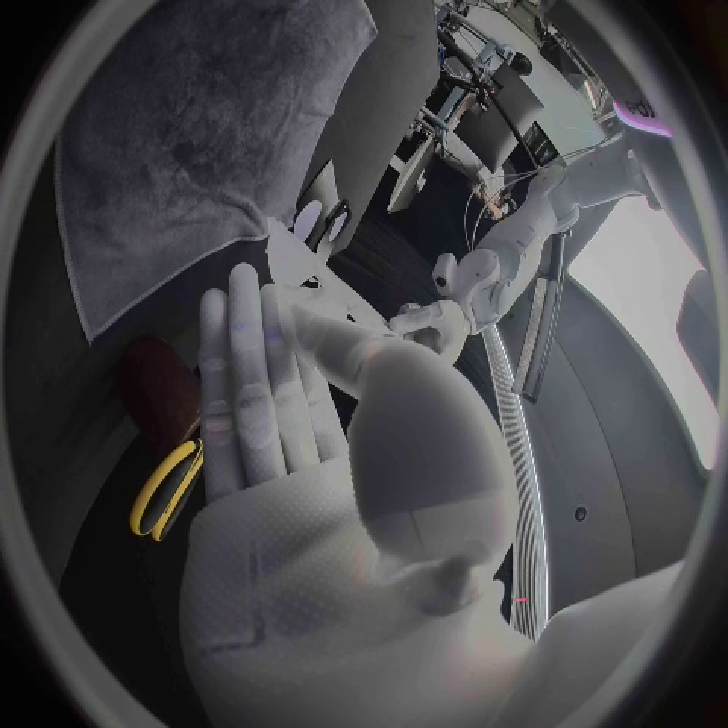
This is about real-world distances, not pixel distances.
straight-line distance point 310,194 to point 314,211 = 2 inches
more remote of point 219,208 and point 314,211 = point 314,211
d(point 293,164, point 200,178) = 6 inches
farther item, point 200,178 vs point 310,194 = point 310,194
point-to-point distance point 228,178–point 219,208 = 1 inch
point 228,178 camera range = 6 inches
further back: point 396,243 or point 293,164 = point 396,243
